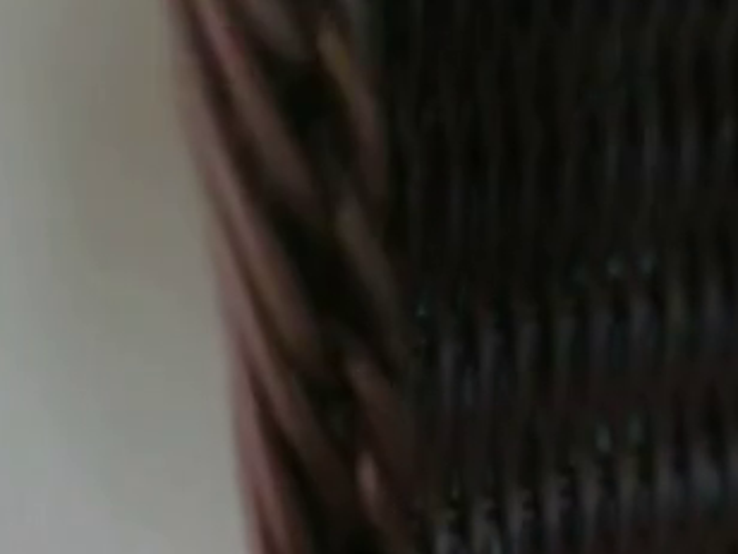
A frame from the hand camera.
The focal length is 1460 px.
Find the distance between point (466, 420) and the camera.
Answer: That's 0.189 meters.
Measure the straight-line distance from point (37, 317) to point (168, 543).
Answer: About 0.034 meters.
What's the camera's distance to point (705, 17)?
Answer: Estimated at 0.193 meters.
